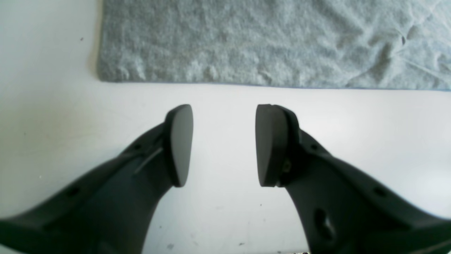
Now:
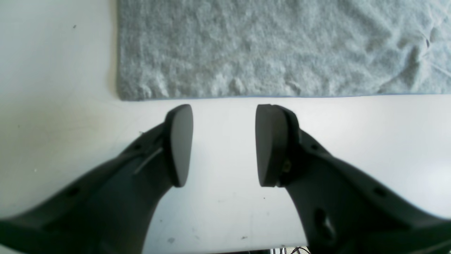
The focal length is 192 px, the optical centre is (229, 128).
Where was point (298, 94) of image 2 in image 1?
[269, 83]
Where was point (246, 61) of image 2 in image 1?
[221, 50]
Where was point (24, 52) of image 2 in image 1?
[14, 33]
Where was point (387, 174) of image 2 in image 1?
[352, 163]
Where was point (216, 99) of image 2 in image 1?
[190, 84]
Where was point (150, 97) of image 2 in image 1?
[127, 79]
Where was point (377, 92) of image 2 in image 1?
[345, 86]
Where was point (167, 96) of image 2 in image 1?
[144, 79]
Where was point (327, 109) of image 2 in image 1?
[297, 99]
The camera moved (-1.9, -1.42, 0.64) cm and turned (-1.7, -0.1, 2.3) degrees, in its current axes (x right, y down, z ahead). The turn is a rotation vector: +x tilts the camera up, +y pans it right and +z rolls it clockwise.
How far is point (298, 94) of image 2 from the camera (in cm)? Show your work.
Same point in image 1: (269, 83)
Lens distortion: small
Corrected for the turn = (269, 83) rotated by (1.7, 0.1, -2.3) degrees = (268, 75)
Parallax in x = 268 - 298 = -30 px
Pixels from centre = 268 - 229 = 39 px
Depth = (focal length * move right - pixels from centre * move ahead) / parallax = (192 * (-1.9) - 39 * 0.64) / (-30) = (-364.8 - 24.96) / (-30) = -389.76 / (-30) = 13.0 cm
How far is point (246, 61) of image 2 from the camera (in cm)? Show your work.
Same point in image 1: (221, 50)
Lens distortion: small
Corrected for the turn = (221, 50) rotated by (1.7, 0.1, -2.3) degrees = (218, 44)
Parallax in x = 218 - 246 = -28 px
Pixels from centre = 218 - 229 = -11 px
Depth = (focal length * move right - pixels from centre * move ahead) / parallax = (192 * (-1.9) - (-11) * 0.64) / (-28) = (-364.8 - (-7.04)) / (-28) = -357.76 / (-28) = 12.8 cm
